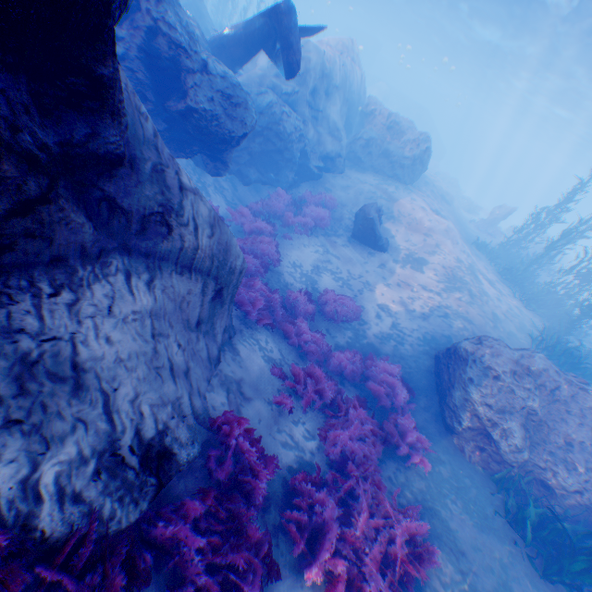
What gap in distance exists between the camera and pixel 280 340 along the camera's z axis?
8.18 metres

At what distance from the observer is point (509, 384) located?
290 inches

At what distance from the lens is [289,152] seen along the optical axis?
45.1 ft

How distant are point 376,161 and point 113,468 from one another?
60.9 feet

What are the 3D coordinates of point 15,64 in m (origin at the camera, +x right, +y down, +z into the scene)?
(-1.99, -1.65, 2.10)

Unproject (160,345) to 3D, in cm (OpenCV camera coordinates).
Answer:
(-182, 66, 397)

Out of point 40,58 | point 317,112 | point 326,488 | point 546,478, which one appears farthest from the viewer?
point 317,112

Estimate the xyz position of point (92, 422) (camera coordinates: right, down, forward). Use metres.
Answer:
(-1.97, 1.22, 2.86)

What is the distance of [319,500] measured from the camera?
4469mm

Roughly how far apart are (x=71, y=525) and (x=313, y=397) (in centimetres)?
474

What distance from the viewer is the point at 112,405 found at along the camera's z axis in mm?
3057

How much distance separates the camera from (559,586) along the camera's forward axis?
5.74m

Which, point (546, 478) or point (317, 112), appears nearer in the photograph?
point (546, 478)

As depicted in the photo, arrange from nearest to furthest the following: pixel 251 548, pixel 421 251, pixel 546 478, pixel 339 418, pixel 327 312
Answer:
pixel 251 548
pixel 339 418
pixel 546 478
pixel 327 312
pixel 421 251

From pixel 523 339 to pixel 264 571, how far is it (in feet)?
39.7

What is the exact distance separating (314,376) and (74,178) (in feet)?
18.8

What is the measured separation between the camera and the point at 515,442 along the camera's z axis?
686 cm

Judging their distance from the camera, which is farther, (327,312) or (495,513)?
(327,312)

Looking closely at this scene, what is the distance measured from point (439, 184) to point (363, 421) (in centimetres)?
2169

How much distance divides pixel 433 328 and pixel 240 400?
25.6ft

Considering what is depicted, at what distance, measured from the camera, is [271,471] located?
13.4 ft

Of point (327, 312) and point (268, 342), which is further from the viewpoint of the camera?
point (327, 312)

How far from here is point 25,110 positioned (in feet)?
7.32
